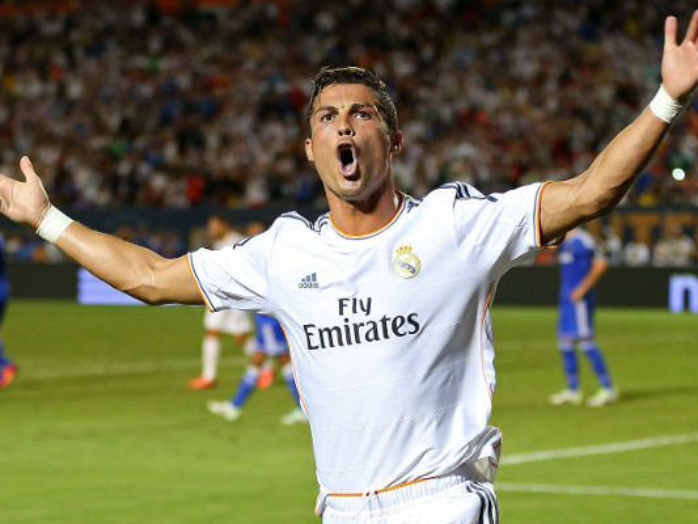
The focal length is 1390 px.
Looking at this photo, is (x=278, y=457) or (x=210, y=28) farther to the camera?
(x=210, y=28)

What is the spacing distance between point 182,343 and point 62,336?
8.82 feet

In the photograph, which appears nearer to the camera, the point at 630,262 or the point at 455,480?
the point at 455,480

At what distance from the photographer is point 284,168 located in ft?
111

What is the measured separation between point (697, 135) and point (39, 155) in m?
17.6

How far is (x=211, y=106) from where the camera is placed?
37.5 metres

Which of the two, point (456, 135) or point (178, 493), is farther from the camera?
point (456, 135)

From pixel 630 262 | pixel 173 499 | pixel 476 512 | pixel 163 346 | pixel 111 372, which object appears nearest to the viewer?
pixel 476 512

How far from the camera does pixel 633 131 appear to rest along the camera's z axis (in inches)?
155

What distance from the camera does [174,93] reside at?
1511 inches

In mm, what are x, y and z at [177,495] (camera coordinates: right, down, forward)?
(-1304, 1777, 10569)

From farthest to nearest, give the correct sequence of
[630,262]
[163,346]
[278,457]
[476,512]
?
1. [630,262]
2. [163,346]
3. [278,457]
4. [476,512]

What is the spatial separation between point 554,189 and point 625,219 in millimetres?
25594

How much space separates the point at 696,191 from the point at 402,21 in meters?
11.7

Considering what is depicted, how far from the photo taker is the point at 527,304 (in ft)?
98.6

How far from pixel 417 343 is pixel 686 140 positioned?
27.4 meters

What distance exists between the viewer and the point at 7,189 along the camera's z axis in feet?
15.8

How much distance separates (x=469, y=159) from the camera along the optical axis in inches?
1275

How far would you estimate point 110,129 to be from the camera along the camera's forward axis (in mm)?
37784

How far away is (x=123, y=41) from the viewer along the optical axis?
4129 cm

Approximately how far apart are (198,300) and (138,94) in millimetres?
34680

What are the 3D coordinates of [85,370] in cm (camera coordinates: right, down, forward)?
(-372, 153, 1968)

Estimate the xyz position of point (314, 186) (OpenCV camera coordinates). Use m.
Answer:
(-0.81, -1.79, 33.00)
